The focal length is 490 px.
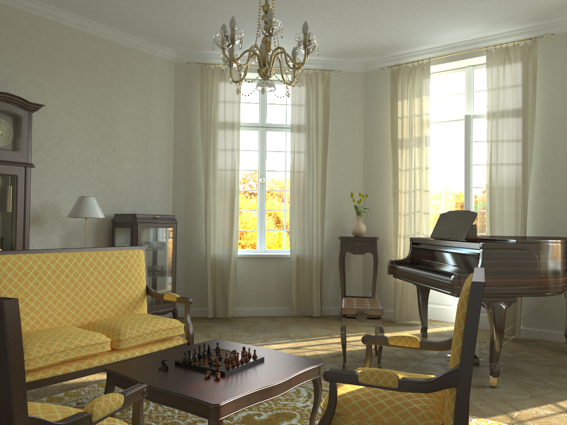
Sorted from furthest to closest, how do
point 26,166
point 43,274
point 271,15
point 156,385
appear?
point 26,166 → point 43,274 → point 271,15 → point 156,385

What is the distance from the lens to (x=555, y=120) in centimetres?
559

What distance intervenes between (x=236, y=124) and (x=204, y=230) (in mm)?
1510

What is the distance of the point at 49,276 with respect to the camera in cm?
341

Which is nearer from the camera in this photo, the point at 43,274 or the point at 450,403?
the point at 450,403

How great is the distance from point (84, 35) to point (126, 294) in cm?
343

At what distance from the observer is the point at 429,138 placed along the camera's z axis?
6.31 metres

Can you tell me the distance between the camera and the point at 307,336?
561cm

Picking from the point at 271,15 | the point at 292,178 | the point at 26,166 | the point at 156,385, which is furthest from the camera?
the point at 292,178

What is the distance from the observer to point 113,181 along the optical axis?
6.00 metres

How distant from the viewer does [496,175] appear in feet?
18.9

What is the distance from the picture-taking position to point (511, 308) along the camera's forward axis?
567 cm

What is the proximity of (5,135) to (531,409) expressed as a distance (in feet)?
16.1

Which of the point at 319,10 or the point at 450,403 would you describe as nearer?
the point at 450,403

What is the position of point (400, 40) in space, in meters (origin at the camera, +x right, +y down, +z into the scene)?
(1.46, -2.15, 6.13)

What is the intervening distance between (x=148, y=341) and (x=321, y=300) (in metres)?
3.69

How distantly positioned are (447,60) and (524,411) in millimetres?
4495

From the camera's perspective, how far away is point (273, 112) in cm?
724

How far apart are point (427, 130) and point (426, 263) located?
214 centimetres

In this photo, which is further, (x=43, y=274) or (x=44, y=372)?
(x=43, y=274)

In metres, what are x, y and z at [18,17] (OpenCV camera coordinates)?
(-2.76, -2.03, 5.11)

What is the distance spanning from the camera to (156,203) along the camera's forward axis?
6.50 metres

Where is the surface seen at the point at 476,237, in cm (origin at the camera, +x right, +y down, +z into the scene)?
(170, 22, 432)
